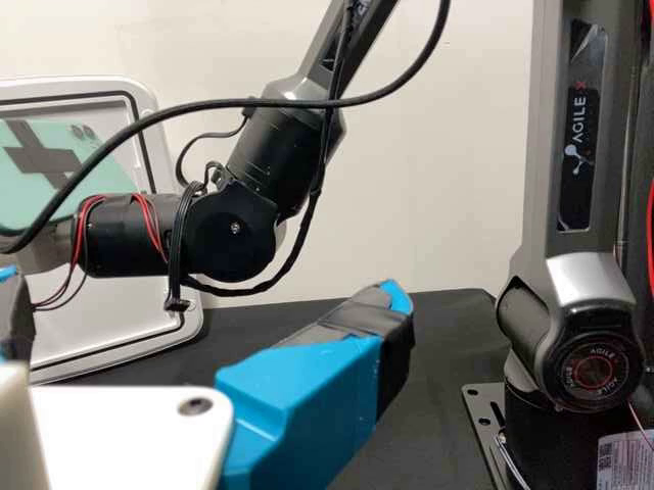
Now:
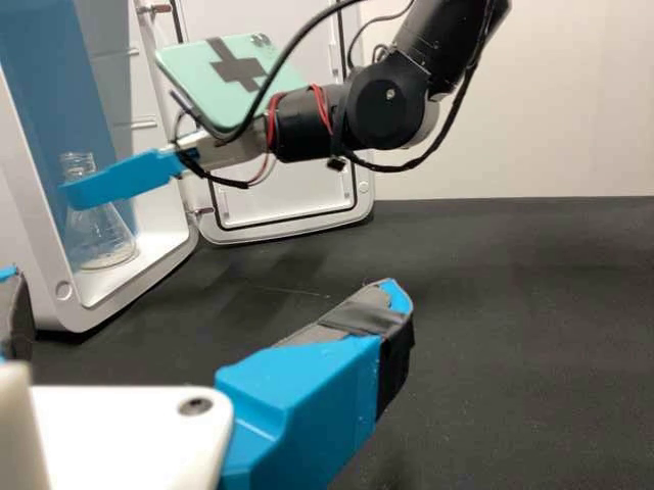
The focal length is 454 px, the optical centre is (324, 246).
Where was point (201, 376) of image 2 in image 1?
out of view
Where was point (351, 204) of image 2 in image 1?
[177, 324]
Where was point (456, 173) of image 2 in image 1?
[293, 276]
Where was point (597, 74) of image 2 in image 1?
[403, 184]
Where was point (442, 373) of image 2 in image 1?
out of view
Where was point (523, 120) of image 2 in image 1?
[347, 226]
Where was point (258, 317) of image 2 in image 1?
out of view
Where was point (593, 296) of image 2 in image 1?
[389, 428]
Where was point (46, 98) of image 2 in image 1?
out of view
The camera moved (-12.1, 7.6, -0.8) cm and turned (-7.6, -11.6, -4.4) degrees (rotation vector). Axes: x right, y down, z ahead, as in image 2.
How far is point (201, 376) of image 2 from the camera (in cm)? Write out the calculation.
In image 1: out of view, so can't triangulate
Estimated depth: about 39.5 cm
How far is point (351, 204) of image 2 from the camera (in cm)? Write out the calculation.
In image 1: (177, 324)
Lens distortion: small
Corrected for the turn = (177, 324) rotated by (7.6, 11.6, 4.4) degrees = (272, 253)
Shift in x = 272 - 351 = -79 px
Pixels from centre = 272 - 324 = -52 px
Depth = (focal length * move right - pixels from centre * move ahead) / shift = (454 * (-12.1) - (-52) * (-0.8)) / (-79) = (-5493.4 - 41.6) / (-79) = -5535 / (-79) = 70.1 cm
